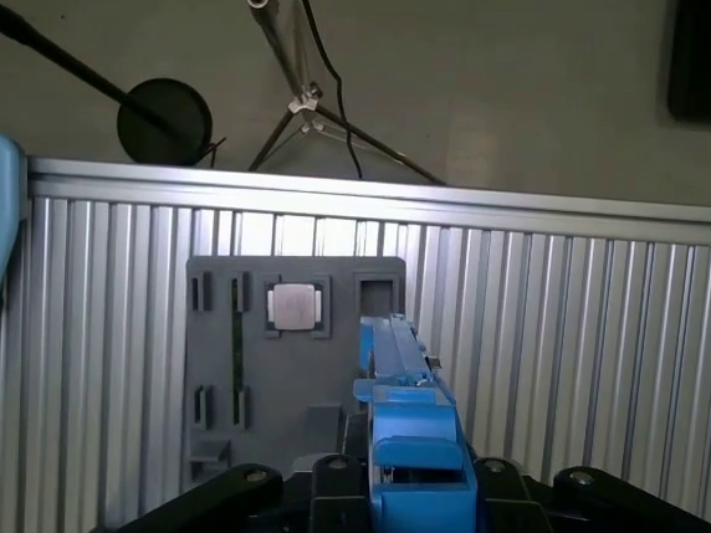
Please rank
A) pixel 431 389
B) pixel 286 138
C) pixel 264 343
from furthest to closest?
1. pixel 286 138
2. pixel 264 343
3. pixel 431 389

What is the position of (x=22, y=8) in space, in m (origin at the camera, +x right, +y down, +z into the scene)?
(-0.849, -0.660, 1.261)

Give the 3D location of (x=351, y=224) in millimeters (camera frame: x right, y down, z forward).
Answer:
(-4, -41, 478)

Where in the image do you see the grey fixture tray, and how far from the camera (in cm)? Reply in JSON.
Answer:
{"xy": [226, 347], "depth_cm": 45.8}

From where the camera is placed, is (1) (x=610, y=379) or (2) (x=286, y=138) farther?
(2) (x=286, y=138)

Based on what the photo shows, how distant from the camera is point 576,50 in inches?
50.64

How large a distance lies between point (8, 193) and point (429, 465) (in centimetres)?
47.2

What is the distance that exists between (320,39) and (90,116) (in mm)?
621

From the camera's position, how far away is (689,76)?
1.232 meters

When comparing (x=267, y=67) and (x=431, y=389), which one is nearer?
(x=431, y=389)

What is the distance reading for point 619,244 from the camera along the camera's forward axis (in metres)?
0.480

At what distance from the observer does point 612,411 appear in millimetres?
478

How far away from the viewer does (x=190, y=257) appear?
0.472 meters

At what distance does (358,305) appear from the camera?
1.480 feet

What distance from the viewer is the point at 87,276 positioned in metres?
0.471

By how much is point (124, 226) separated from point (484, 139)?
102.0 centimetres

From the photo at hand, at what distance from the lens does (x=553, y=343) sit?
480mm

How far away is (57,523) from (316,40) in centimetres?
114.4
